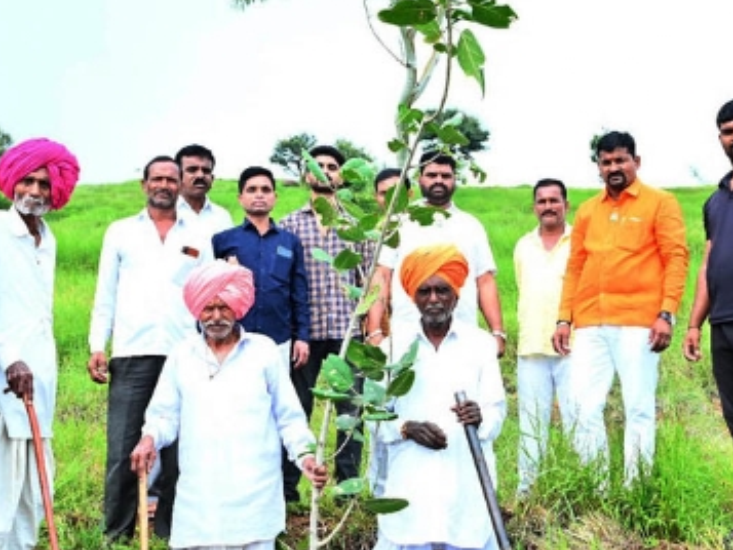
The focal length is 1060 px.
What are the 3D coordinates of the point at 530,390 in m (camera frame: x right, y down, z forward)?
(0.93, 0.66, 5.96)

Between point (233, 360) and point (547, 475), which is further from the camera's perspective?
point (547, 475)

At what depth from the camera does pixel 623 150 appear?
538cm

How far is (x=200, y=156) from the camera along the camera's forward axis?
5.57 m

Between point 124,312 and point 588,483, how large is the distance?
236 centimetres

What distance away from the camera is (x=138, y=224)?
5.23 metres

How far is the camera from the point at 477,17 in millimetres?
2935

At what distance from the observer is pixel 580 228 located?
18.4ft

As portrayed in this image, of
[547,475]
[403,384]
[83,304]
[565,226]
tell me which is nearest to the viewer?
[403,384]

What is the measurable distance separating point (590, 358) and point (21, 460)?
2.77 m

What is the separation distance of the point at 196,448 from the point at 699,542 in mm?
2209

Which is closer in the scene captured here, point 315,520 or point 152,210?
point 315,520

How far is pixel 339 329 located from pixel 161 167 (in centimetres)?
132

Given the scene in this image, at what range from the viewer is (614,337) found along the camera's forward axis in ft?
17.3

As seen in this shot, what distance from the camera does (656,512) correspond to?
4918 mm

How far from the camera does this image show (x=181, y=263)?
5.17m

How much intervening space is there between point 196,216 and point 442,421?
189 centimetres

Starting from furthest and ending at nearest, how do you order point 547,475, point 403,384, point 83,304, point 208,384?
point 83,304 > point 547,475 > point 208,384 > point 403,384

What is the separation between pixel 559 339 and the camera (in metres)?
5.60

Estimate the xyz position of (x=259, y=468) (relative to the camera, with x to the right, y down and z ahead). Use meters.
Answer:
(-0.42, 0.77, 4.19)

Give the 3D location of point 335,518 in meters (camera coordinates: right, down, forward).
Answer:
(-0.16, 1.26, 5.47)

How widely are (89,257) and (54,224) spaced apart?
4373 mm
